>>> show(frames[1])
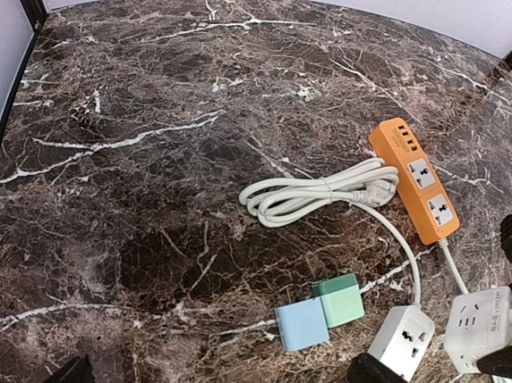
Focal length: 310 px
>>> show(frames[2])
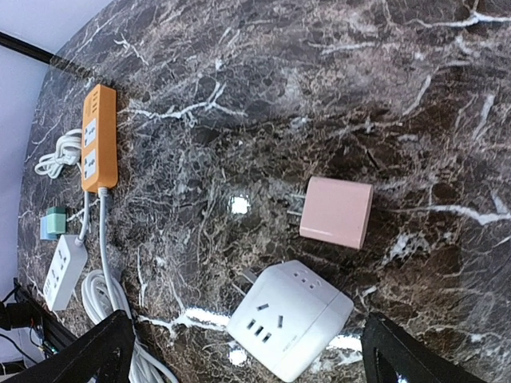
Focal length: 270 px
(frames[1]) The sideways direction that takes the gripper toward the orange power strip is right.
